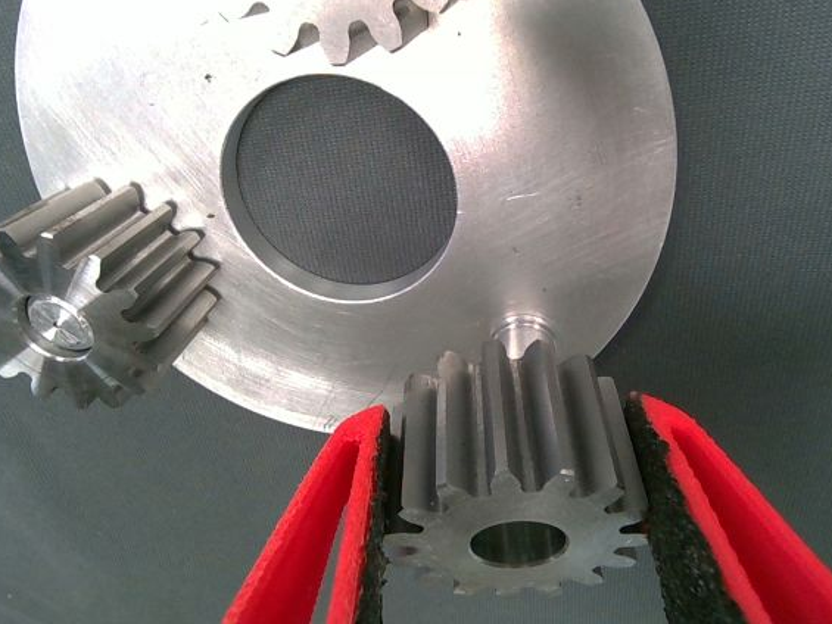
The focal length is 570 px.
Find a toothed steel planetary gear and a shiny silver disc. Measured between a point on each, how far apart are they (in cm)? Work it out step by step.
Toothed steel planetary gear: at (94, 293), depth ≈ 9.8 cm
Shiny silver disc: at (536, 78), depth ≈ 10.1 cm
Offset across the image ≈ 8.7 cm
Depth offset = 10.1 - 9.8 = 0.3 cm
Distance = √(offset across the image² + depth offset²) = √(8.7² + 0.3²) = 8.7 cm
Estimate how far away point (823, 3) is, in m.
0.096
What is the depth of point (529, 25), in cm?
9.7
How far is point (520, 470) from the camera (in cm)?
7.9
